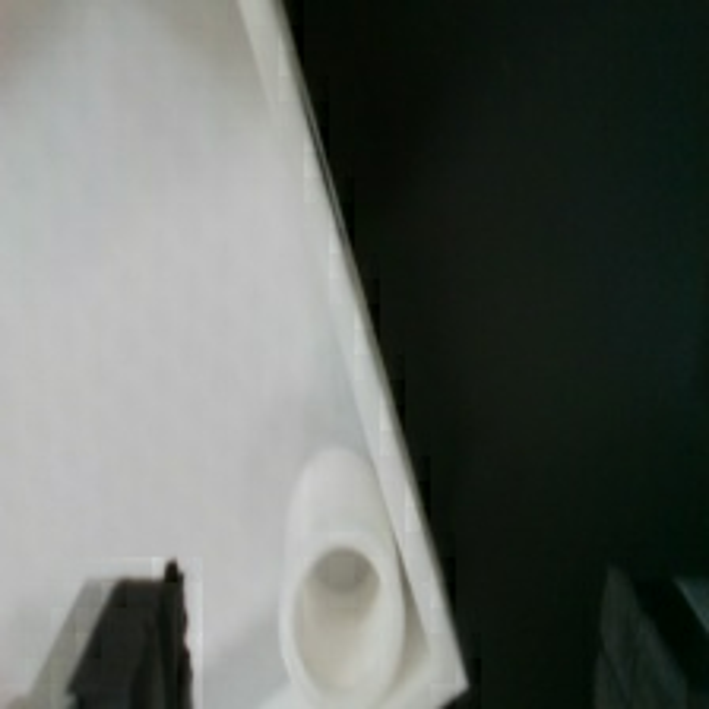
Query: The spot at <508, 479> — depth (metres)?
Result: 0.160
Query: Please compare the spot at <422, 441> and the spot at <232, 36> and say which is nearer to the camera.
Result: spot at <232, 36>
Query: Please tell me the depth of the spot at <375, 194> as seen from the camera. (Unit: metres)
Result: 0.142
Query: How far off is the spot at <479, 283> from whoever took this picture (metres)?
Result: 0.148
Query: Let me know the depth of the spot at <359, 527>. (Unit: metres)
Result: 0.129
